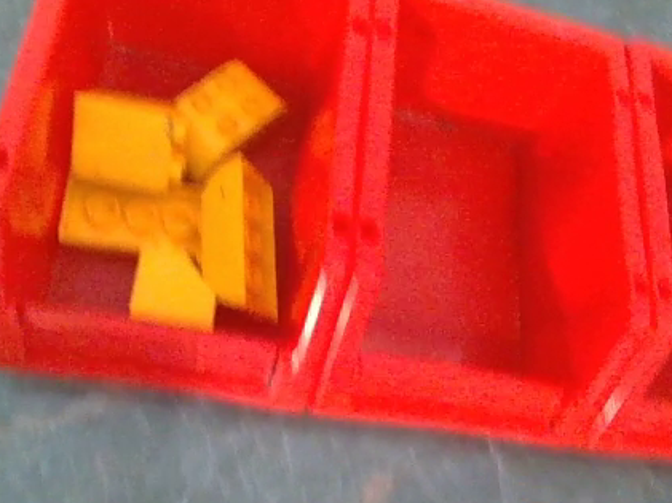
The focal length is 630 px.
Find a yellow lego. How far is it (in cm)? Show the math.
Pixel: (225, 106)
Endpoints: (193, 86), (241, 144)
Span in pixels = √((241 - 193)² + (144 - 86)²) = 75 px
Actual span ≈ 3.4 cm
Depth = focal length × actual span / span in pixels = 630 × 3.4 / 75 = 28.6 cm
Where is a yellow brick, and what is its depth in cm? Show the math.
Pixel: (123, 134)
Endpoints: (74, 136), (176, 147)
Span in pixels = √((176 - 74)² + (147 - 136)²) = 103 px
Actual span ≈ 4.0 cm
Depth = focal length × actual span / span in pixels = 630 × 4.0 / 103 = 24.5 cm
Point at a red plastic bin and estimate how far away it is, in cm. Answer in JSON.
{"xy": [141, 10], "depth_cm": 27.7}
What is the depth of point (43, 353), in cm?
22.2
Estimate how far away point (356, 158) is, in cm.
22.7
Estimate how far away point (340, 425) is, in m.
0.28
